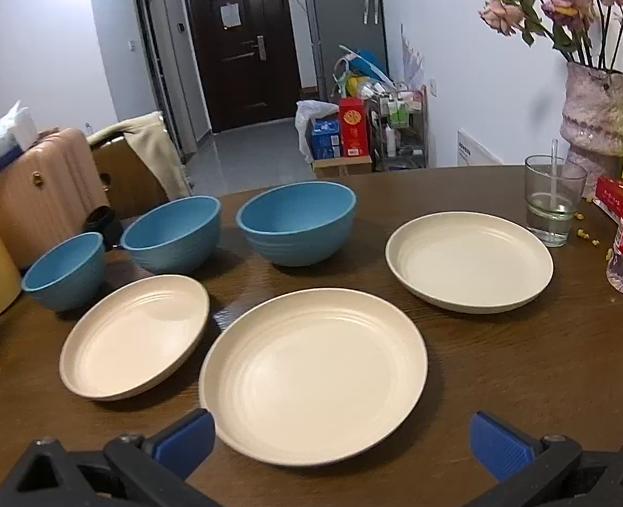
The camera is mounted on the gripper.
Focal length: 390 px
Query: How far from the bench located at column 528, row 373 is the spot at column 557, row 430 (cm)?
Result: About 6.6 cm, straight-line.
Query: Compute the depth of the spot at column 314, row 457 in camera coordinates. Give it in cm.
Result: I'd estimate 26.5 cm.
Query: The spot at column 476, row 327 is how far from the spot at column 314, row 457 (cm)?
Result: Roughly 20.9 cm in a straight line.
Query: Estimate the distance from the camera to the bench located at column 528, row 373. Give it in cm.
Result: Looks like 30.3 cm.
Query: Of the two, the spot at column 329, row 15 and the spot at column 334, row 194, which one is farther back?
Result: It would be the spot at column 329, row 15.
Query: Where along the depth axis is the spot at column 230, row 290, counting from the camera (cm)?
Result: 48.7 cm.
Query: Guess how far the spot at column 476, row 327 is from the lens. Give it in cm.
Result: Roughly 36.3 cm from the viewpoint.
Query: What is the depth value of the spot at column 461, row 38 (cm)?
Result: The depth is 129.8 cm.
